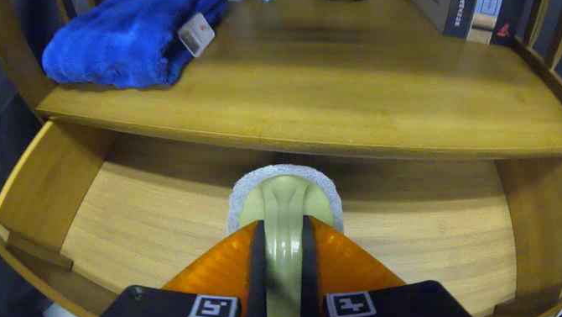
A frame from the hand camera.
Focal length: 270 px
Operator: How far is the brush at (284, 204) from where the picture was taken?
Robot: 14.6 cm, roughly.
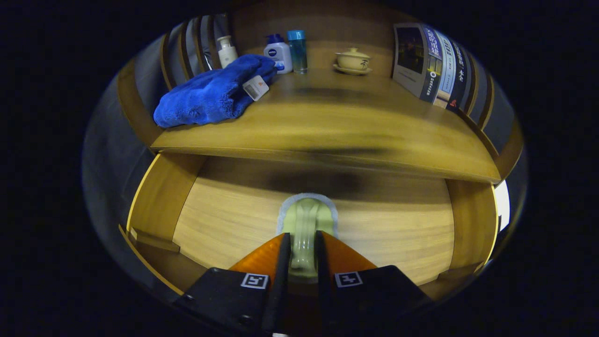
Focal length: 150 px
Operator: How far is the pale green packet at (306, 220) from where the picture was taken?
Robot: 14.6 cm, roughly.
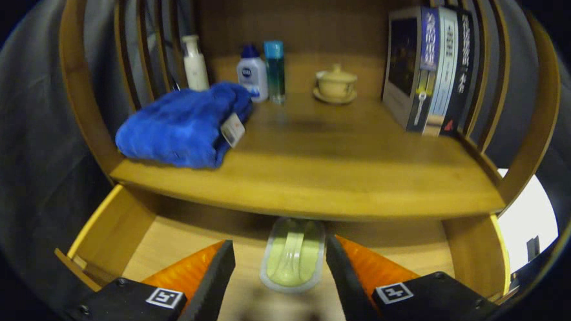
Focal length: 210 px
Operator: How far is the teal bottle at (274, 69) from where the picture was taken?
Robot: 37.2 cm, roughly.
